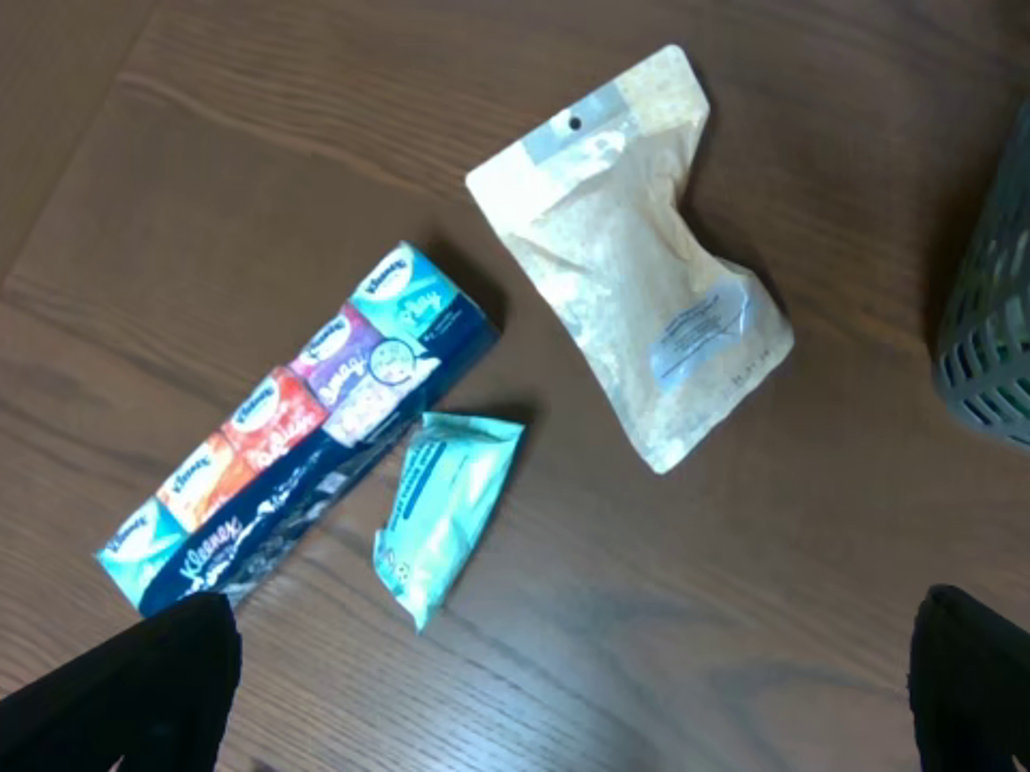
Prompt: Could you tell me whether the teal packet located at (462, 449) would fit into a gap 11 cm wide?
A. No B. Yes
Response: B. Yes

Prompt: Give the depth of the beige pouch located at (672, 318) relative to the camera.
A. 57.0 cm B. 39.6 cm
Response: B. 39.6 cm

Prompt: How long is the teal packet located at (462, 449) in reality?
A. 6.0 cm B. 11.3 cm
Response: B. 11.3 cm

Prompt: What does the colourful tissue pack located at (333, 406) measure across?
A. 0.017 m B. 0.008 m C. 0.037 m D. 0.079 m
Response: D. 0.079 m

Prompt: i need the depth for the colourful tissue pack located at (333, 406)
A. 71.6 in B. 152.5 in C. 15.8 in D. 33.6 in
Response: C. 15.8 in

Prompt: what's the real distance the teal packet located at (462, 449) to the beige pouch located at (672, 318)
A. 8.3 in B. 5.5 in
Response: B. 5.5 in

